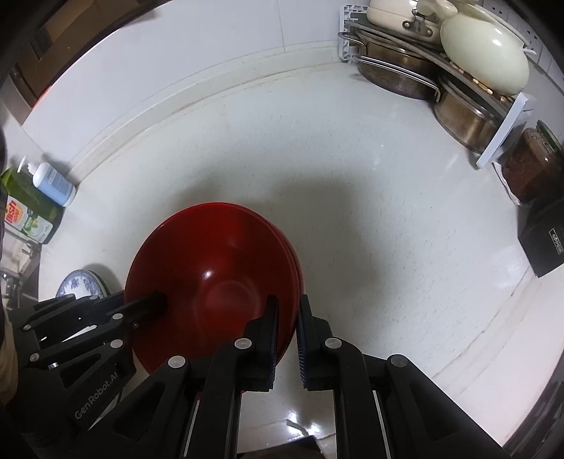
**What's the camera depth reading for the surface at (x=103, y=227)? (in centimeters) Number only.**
27

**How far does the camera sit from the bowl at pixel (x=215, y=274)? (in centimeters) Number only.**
17

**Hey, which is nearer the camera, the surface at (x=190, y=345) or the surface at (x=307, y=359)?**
surface at (x=307, y=359)

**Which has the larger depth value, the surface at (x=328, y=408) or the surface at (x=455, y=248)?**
surface at (x=455, y=248)

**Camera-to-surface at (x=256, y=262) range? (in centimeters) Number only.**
16

